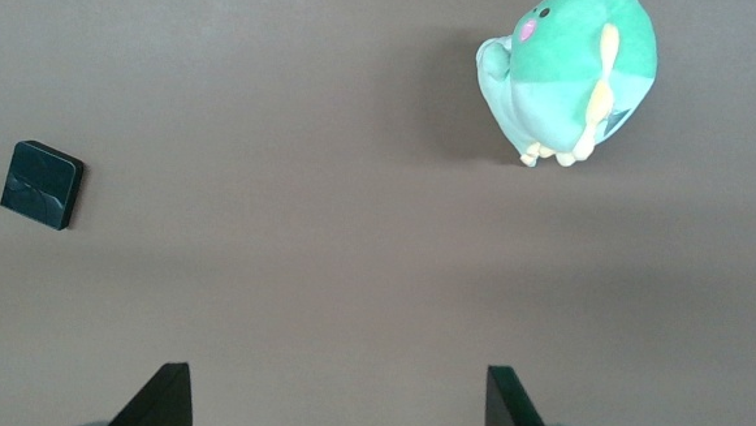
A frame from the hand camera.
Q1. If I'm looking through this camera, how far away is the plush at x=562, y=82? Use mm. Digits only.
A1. 356

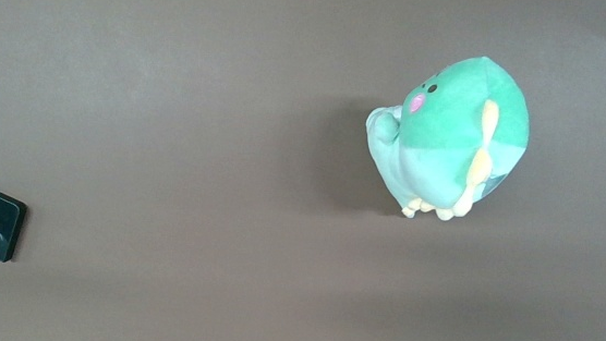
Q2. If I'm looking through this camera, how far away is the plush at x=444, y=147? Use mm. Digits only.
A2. 346

